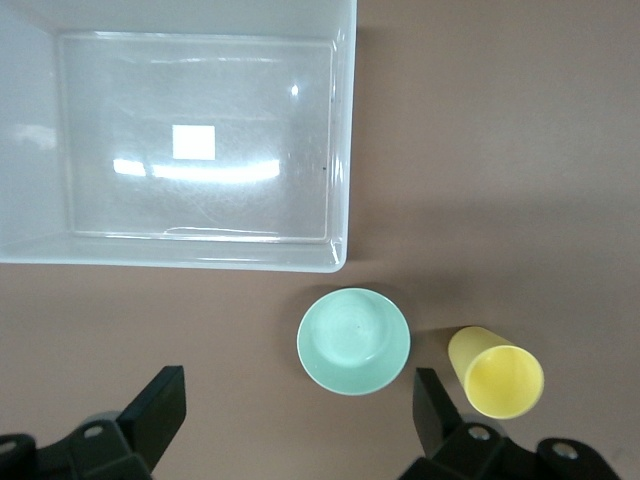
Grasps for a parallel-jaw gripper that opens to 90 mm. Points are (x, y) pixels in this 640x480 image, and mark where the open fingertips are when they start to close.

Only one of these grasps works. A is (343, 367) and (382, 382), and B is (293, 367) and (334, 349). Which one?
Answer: B

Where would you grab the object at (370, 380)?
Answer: [[364, 346], [375, 396]]

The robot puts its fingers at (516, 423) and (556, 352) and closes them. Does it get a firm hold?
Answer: No

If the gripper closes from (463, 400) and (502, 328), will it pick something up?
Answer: Yes

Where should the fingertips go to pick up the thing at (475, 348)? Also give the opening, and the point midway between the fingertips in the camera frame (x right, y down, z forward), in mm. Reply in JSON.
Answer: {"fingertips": [[457, 395], [523, 340]], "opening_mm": 90, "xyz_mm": [177, 131, 408]}

